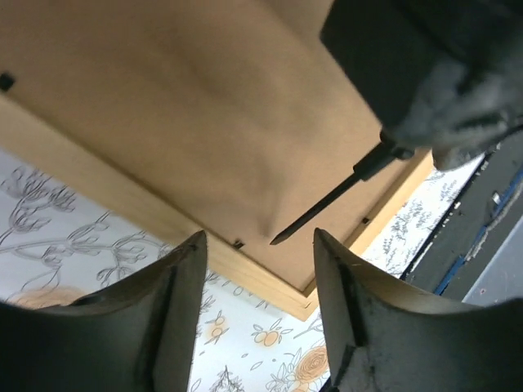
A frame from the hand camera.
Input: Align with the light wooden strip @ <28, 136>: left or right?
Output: left
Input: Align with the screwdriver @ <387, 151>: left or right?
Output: right
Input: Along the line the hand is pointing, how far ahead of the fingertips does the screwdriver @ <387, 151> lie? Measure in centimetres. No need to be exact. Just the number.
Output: 1
